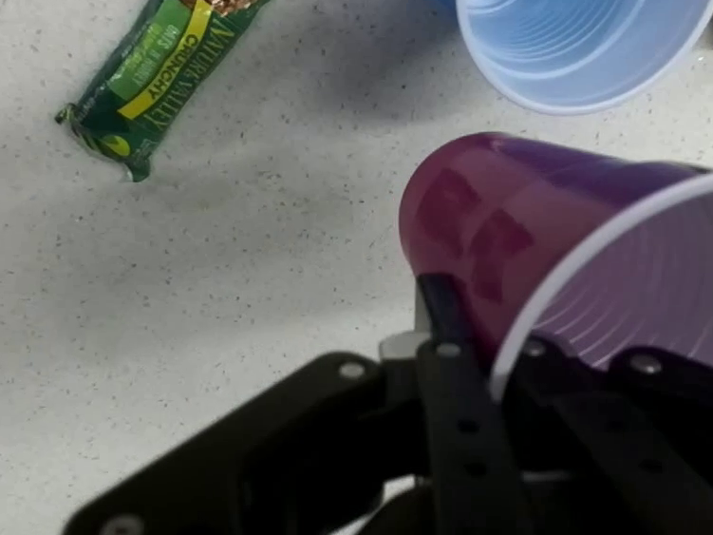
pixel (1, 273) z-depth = 37 centimeters
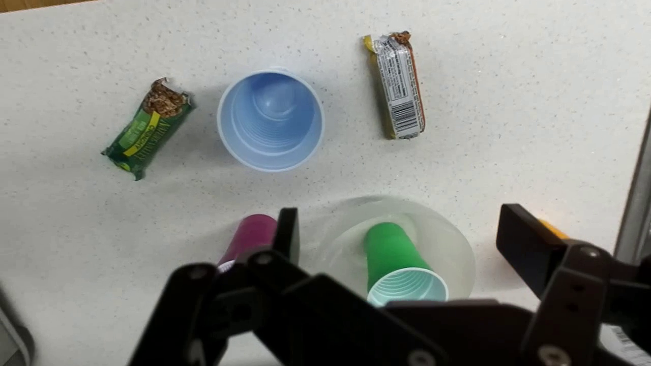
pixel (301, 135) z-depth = 38 centimeters
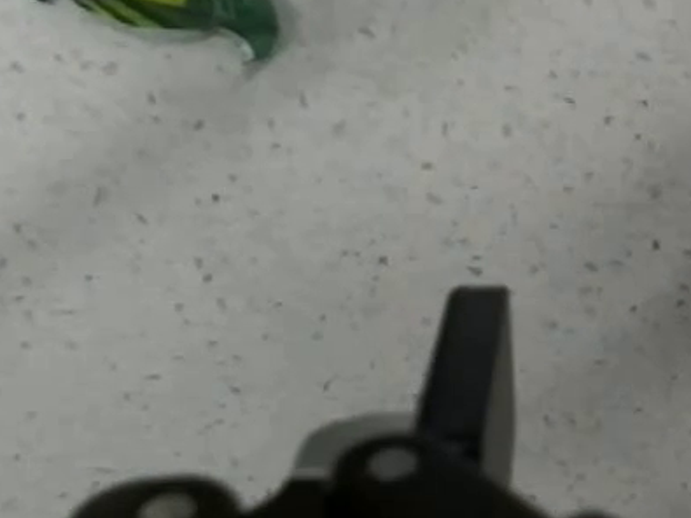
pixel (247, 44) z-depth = 27 centimeters
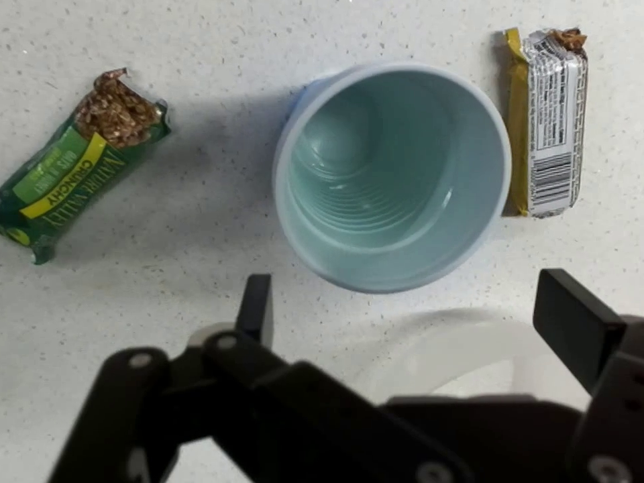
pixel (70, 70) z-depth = 27 centimeters
